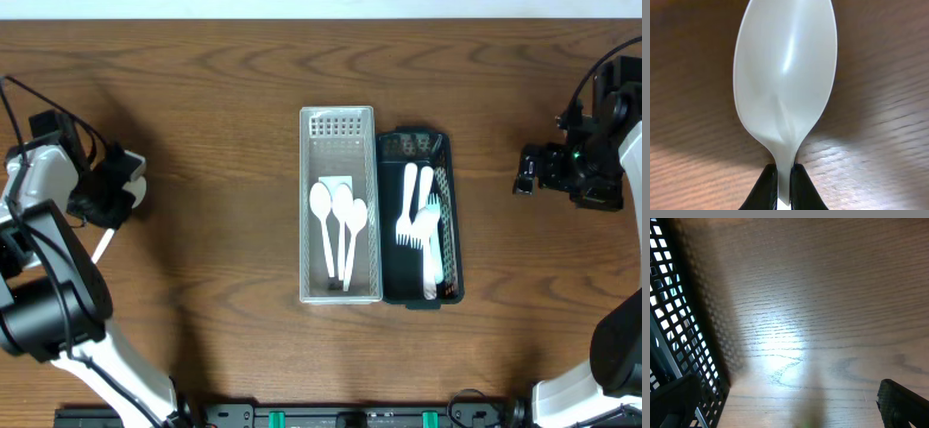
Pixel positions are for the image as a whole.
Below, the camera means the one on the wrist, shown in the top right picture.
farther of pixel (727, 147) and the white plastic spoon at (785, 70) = pixel (727, 147)
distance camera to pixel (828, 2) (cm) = 7.1
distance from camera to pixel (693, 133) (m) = 0.096
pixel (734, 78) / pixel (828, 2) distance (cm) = 4.4
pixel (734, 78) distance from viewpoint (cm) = 7.9
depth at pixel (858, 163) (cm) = 10.2
